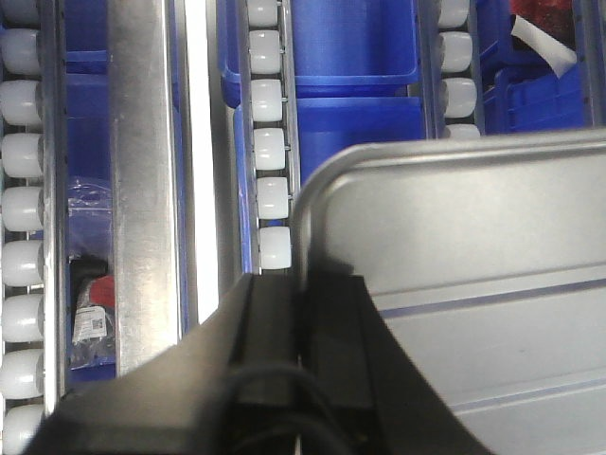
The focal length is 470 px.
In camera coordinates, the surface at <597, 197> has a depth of 14 cm.
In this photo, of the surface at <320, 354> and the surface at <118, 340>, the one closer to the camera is the surface at <320, 354>.
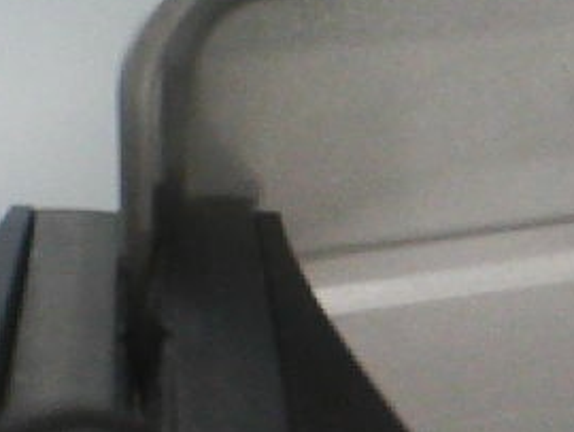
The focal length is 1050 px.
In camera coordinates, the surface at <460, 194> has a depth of 14 cm.
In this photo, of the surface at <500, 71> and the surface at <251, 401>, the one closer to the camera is the surface at <251, 401>.
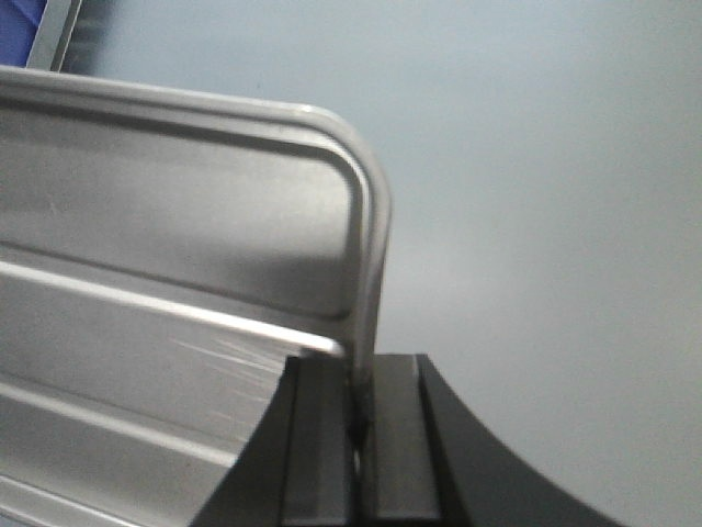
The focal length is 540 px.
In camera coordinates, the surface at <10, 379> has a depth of 16 cm.
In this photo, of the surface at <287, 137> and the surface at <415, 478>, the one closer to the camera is the surface at <415, 478>.
